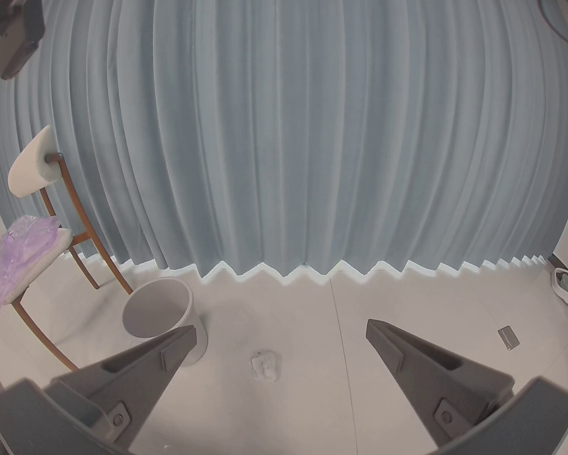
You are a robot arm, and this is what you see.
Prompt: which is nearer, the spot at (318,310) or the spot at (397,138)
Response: the spot at (397,138)

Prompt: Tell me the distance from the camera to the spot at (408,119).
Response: 46.6 centimetres

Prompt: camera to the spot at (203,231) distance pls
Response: 74.2 centimetres

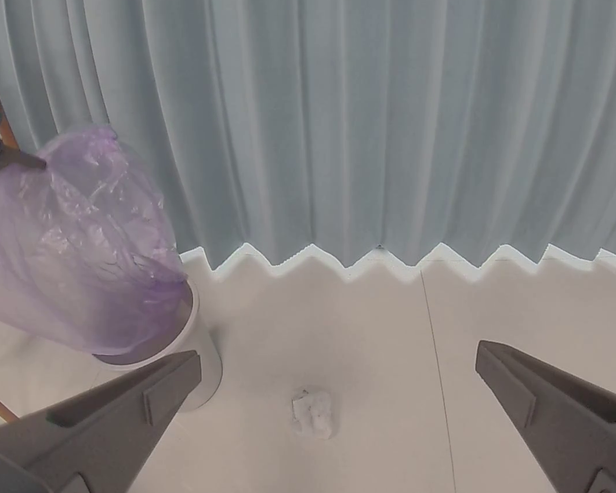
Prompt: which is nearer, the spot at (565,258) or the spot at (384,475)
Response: the spot at (384,475)

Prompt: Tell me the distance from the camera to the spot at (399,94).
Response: 55.0 centimetres

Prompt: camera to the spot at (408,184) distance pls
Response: 66.6 centimetres

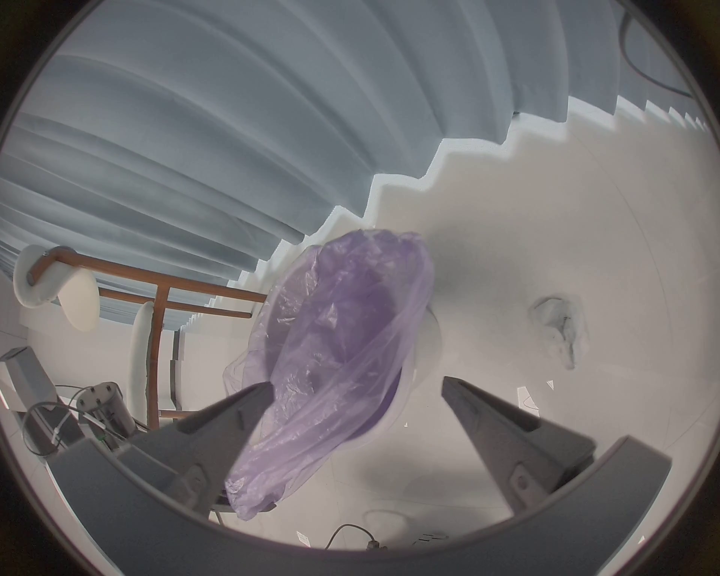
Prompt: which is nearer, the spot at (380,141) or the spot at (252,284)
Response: the spot at (380,141)

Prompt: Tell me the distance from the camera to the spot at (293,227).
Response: 57.2 centimetres

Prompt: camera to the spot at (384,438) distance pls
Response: 36.1 centimetres

